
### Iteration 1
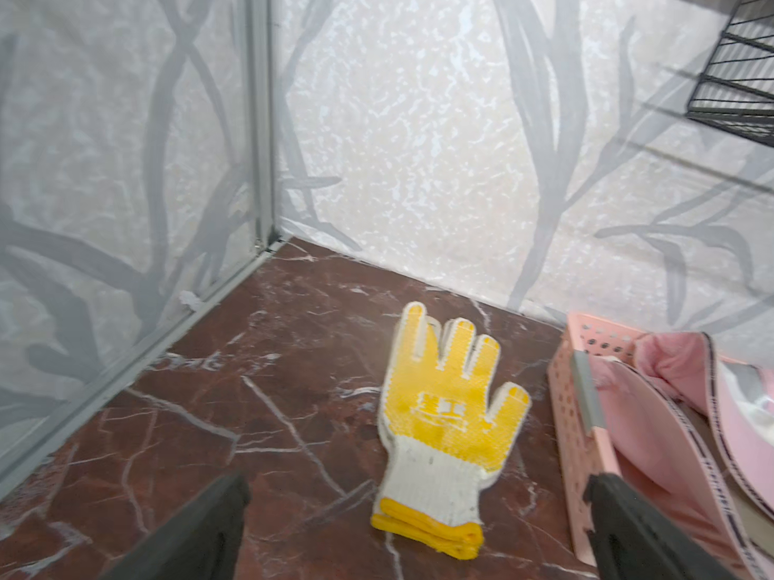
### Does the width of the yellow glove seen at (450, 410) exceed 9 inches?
No


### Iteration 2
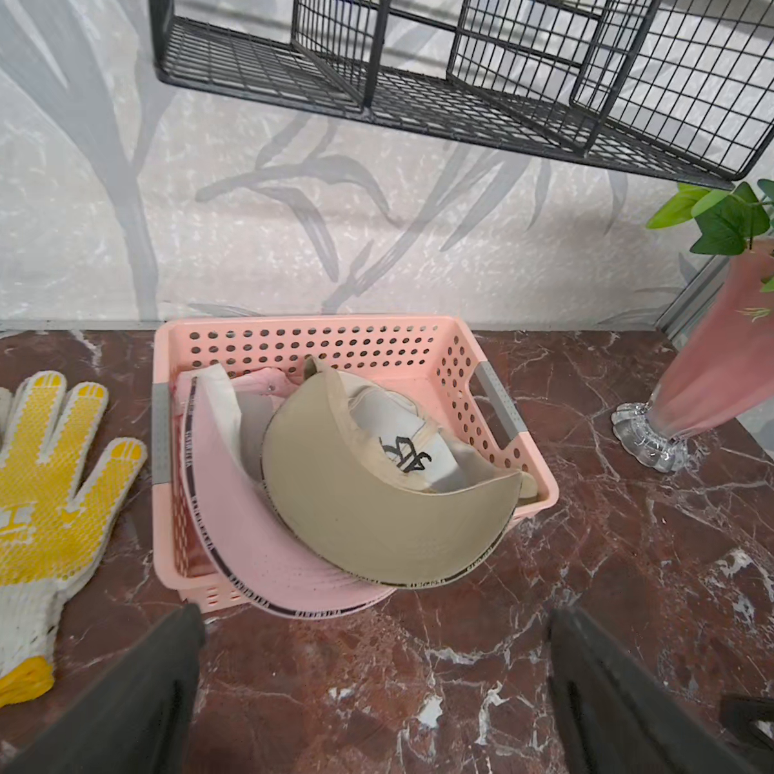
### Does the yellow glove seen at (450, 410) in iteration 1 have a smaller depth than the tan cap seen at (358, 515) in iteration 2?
No

